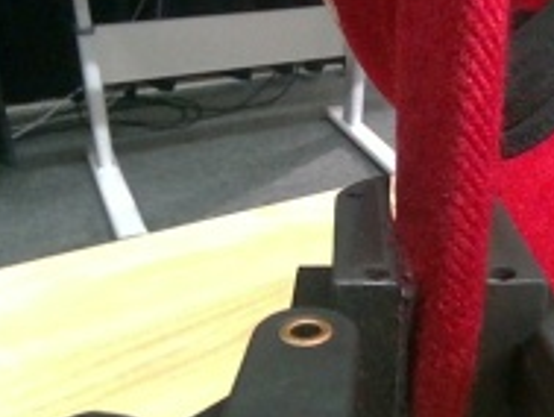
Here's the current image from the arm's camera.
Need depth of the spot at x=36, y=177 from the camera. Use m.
About 1.748 m from the camera.
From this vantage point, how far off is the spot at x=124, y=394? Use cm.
34.9 cm.
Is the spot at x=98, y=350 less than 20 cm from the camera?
No.
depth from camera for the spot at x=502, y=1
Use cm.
6.9 cm from the camera.
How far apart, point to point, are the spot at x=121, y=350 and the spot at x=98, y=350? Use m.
Best guess: 0.013 m.
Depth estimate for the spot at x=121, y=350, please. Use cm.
37.5 cm from the camera.
